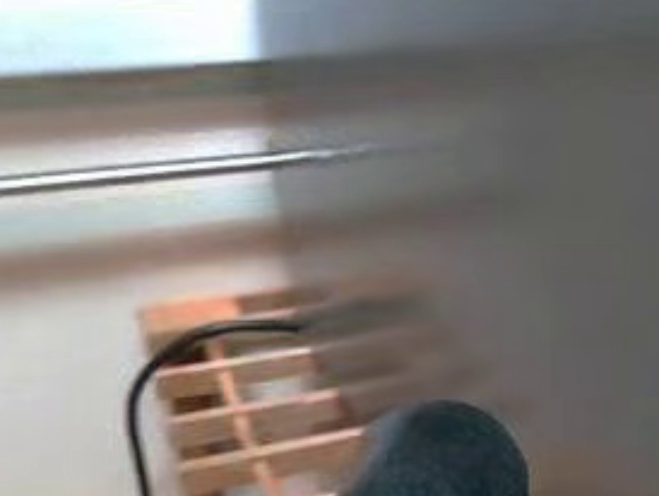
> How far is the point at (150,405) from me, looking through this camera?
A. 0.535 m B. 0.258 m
A. 0.535 m
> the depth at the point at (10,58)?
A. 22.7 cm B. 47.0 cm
B. 47.0 cm
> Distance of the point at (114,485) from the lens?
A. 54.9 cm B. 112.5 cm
A. 54.9 cm
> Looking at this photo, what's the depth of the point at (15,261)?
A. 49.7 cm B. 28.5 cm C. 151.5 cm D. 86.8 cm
A. 49.7 cm
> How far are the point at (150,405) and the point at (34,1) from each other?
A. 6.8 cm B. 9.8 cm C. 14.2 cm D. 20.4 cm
D. 20.4 cm
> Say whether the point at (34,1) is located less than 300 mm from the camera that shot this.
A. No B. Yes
A. No
